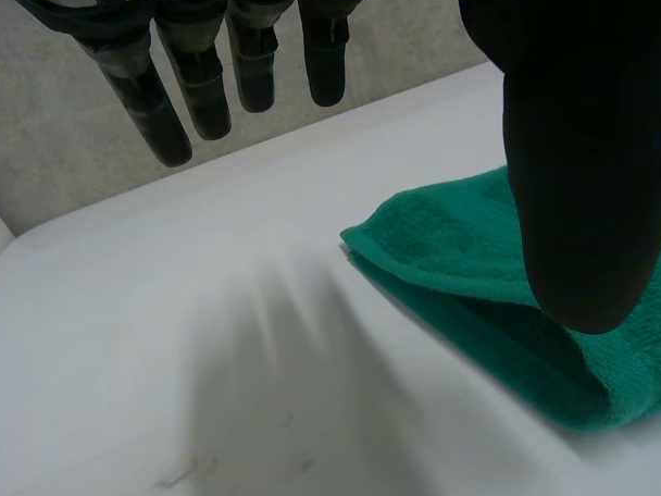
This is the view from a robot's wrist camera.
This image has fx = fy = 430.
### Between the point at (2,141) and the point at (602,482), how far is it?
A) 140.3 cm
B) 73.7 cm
B) 73.7 cm

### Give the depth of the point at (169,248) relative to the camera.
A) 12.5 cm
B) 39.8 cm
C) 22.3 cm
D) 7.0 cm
B) 39.8 cm

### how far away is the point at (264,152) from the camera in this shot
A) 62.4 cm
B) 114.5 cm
A) 62.4 cm

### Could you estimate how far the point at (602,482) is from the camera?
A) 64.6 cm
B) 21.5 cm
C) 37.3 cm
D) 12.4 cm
D) 12.4 cm

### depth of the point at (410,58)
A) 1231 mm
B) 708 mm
B) 708 mm

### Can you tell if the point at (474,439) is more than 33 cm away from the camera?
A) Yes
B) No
B) No

